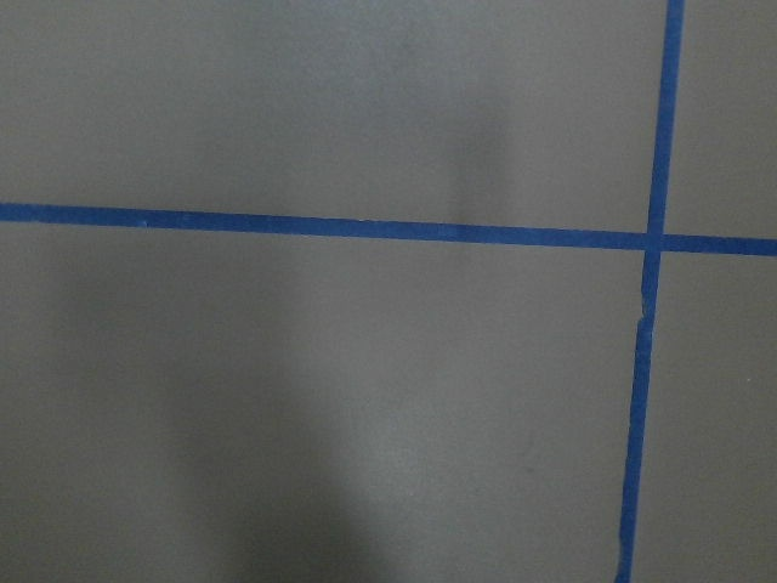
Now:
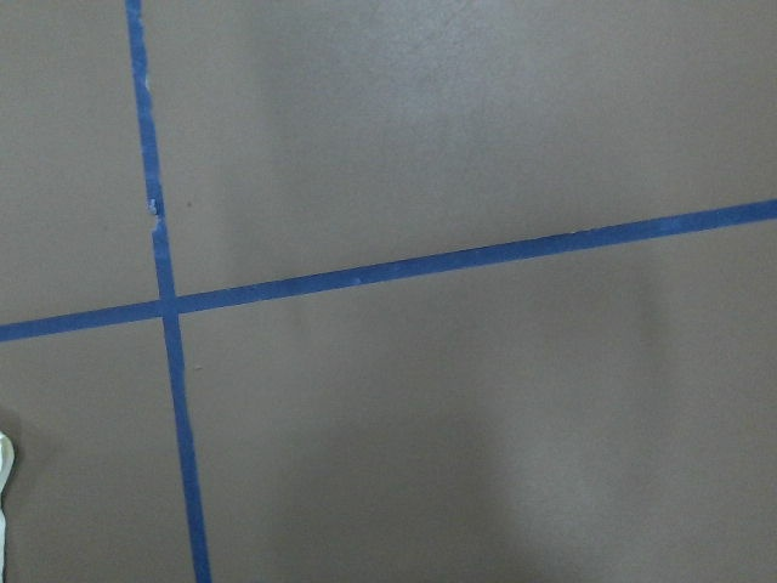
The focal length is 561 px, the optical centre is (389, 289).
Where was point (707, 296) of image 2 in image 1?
[465, 302]
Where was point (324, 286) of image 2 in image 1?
[108, 221]
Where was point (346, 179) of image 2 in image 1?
[148, 115]
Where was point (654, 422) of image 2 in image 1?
[397, 403]
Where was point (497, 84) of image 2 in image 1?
[319, 55]
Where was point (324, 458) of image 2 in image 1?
[82, 390]
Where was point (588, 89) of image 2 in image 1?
[404, 84]
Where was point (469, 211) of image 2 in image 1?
[268, 178]
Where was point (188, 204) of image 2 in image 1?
out of view
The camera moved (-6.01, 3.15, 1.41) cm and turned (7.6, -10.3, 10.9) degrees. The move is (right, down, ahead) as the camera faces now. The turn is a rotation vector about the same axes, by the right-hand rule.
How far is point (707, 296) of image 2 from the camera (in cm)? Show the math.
In image 1: (465, 302)
Lens distortion: small
Corrected for the turn = (465, 302) rotated by (-7.6, 10.3, -10.9) degrees = (581, 354)
Parallax in x = 581 - 707 = -126 px
Pixels from centre = 581 - 389 = 192 px
Depth = (focal length × move right - pixels from centre × move ahead) / parallax = (561 × (-6.01) - 192 × 1.41) / (-126) = (-3371.61 - 270.72) / (-126) = -3642.33 / (-126) = 28.9 cm
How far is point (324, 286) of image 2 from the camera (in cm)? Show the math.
In image 1: (108, 221)
Lens distortion: small
Corrected for the turn = (108, 221) rotated by (-7.6, 10.3, -10.9) degrees = (224, 339)
Parallax in x = 224 - 324 = -100 px
Pixels from centre = 224 - 389 = -165 px
Depth = (focal length × move right - pixels from centre × move ahead) / parallax = (561 × (-6.01) - (-165) × 1.41) / (-100) = (-3371.61 - (-232.65)) / (-100) = -3138.96 / (-100) = 31.4 cm
